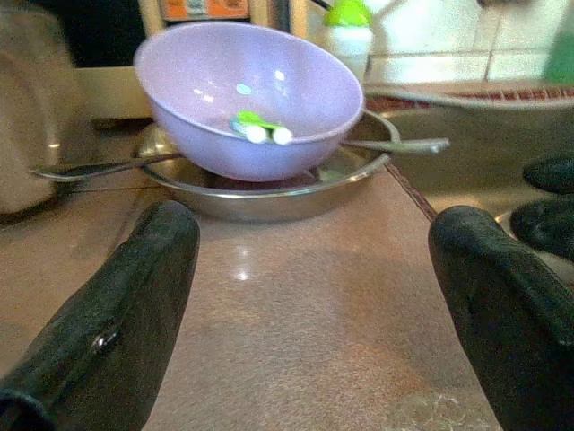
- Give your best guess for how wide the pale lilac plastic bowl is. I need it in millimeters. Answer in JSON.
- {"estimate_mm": 121}
